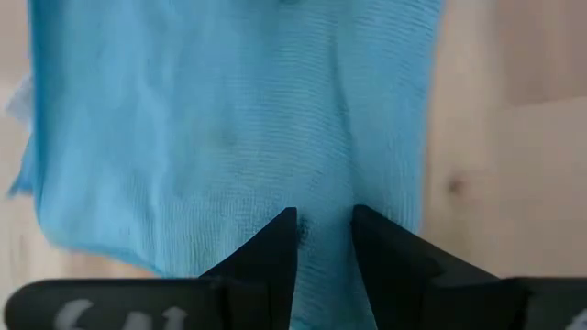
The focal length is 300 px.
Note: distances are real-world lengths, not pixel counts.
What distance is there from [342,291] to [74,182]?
0.15m

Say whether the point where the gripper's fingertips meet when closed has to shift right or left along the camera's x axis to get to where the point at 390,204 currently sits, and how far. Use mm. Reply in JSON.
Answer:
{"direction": "right", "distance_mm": 23}

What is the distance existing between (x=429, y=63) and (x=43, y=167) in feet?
0.65

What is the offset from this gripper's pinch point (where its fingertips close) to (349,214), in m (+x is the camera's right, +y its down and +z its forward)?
(0.010, -0.002, 0.000)

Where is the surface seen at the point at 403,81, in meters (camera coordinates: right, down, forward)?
(0.038, -0.031, 0.106)

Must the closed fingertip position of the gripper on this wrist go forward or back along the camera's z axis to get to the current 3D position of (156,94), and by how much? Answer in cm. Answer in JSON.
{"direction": "forward", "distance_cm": 2.8}

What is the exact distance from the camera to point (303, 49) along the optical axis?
0.12 m

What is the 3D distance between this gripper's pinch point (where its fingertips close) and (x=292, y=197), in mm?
15

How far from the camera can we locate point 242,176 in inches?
4.85

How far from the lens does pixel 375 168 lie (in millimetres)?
107

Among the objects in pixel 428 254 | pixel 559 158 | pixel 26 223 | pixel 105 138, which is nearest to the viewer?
pixel 428 254

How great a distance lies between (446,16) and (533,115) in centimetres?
4.5

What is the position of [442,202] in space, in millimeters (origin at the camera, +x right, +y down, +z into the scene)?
(51, 12, 104)

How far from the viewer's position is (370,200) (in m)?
0.11

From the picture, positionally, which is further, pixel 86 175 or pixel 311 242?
pixel 86 175

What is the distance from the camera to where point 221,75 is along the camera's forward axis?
0.416 feet

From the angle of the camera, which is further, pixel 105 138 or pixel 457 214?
pixel 105 138

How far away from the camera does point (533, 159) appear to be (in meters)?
0.10

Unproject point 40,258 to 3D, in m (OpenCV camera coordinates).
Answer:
(-0.154, 0.054, 0.177)

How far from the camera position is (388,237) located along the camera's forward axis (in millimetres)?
77

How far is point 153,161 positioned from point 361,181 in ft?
0.31

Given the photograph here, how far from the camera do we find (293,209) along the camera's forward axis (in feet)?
0.34

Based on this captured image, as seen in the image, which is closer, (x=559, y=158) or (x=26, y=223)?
(x=559, y=158)

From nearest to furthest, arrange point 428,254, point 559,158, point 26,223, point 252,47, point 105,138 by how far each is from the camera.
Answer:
1. point 428,254
2. point 559,158
3. point 252,47
4. point 105,138
5. point 26,223

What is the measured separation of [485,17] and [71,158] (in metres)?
0.20

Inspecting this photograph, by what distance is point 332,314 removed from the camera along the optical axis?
11.0 centimetres

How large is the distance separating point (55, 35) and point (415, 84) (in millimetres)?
187
